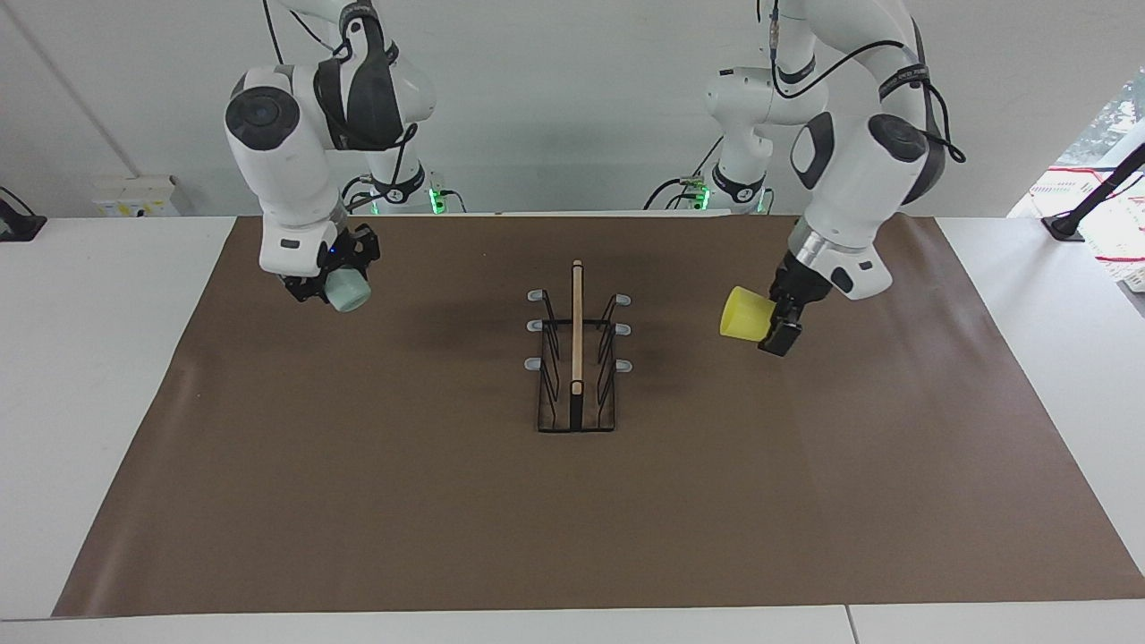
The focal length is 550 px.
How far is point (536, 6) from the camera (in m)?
1.474
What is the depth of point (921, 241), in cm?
121.6
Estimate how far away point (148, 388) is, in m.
0.971
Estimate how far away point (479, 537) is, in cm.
83.8
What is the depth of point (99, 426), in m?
0.926
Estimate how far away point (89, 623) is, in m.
0.761
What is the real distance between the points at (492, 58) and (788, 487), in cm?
136.9
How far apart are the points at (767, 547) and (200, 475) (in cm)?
90.3
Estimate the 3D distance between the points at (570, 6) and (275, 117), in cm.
117.3
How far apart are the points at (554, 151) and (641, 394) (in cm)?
113.3
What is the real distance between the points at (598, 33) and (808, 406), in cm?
116.7
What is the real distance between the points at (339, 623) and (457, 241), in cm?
74.2
